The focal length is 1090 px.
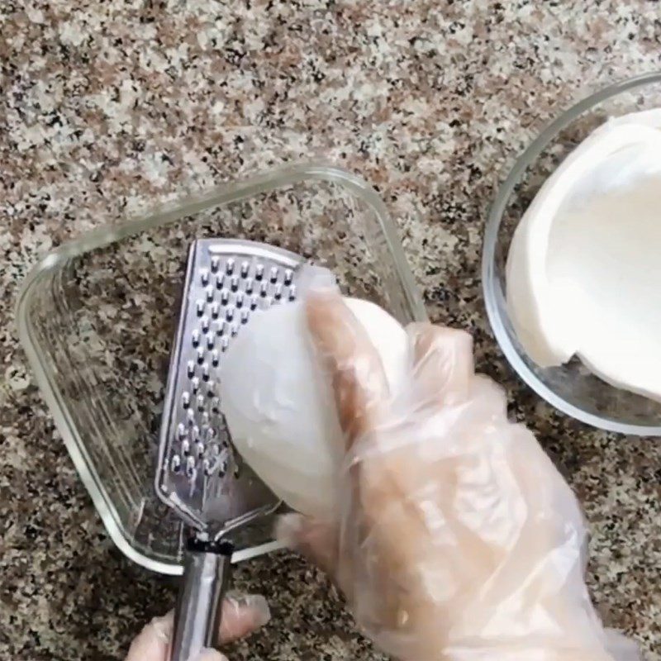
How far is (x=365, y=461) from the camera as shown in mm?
564

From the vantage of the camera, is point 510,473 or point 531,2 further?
point 531,2

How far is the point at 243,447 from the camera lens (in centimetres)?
61

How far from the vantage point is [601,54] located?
2.39ft

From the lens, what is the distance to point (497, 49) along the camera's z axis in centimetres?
72

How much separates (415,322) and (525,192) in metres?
0.12

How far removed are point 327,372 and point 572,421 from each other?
9.2 inches

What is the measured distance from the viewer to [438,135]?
0.72 m

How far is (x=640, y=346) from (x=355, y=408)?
8.9 inches

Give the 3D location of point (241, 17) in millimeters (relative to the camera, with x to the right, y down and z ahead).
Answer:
(-58, -203, 708)

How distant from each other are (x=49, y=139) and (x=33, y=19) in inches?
3.0

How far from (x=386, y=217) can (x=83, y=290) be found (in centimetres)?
19

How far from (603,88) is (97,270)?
1.14 feet

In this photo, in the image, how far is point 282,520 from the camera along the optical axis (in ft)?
2.10

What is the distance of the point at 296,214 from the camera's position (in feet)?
2.23

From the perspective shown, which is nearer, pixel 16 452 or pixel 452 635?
pixel 452 635

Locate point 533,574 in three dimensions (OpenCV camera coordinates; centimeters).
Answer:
(11, 13, 58)

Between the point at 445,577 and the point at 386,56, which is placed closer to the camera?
the point at 445,577

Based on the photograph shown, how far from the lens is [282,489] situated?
24.1 inches

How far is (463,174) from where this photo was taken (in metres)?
0.72

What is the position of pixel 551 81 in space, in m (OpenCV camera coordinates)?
(0.15, -0.17, 0.73)
